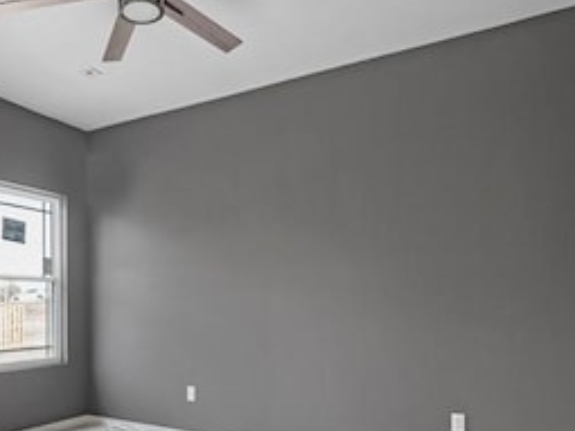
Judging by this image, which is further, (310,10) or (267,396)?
(267,396)

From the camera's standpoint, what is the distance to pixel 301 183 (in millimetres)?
4124

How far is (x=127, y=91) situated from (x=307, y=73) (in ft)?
4.23

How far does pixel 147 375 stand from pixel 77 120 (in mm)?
2213

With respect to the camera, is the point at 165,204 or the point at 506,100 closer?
the point at 506,100

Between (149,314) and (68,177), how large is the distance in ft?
4.54

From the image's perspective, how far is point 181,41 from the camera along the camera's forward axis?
3.55m

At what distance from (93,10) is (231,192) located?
1.65 metres

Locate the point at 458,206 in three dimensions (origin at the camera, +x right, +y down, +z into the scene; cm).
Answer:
(96, -2, 369)

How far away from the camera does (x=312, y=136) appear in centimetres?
414

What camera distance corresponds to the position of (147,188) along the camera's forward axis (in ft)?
15.3

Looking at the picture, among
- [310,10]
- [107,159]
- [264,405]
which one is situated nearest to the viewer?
[310,10]

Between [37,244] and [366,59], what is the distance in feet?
9.28

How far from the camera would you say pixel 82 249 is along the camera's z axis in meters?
4.79

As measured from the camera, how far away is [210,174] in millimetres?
4437

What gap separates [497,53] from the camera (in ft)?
12.2

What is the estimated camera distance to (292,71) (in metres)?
4.14

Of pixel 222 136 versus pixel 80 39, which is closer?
pixel 80 39

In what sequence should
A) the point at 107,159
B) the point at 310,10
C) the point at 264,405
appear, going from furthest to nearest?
the point at 107,159 > the point at 264,405 > the point at 310,10

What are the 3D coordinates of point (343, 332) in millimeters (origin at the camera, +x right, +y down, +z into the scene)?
(341, 790, 3832)

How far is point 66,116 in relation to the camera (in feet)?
15.3

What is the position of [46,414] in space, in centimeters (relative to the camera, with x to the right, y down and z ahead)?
(-195, 159, 419)

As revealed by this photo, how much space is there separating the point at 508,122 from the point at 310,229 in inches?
50.8
